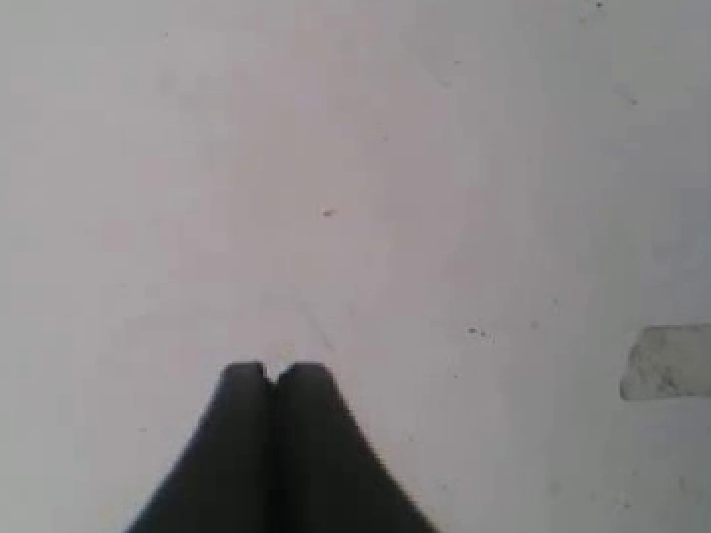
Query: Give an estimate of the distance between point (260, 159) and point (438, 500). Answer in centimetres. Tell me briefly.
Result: In the real scene, point (260, 159) and point (438, 500) are separated by 11.4 centimetres, point to point.
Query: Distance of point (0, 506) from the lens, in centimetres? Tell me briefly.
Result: Seen from the camera, point (0, 506) lies at a depth of 27.7 centimetres.
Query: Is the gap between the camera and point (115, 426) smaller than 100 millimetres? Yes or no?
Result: no
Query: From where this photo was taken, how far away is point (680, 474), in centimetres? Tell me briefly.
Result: Point (680, 474) has a depth from the camera of 28.9 centimetres.
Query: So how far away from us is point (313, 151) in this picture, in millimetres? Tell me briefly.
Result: Looking through the camera, point (313, 151) is about 308 millimetres away.
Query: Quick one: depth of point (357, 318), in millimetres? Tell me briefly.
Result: The distance from the camera to point (357, 318) is 296 millimetres.
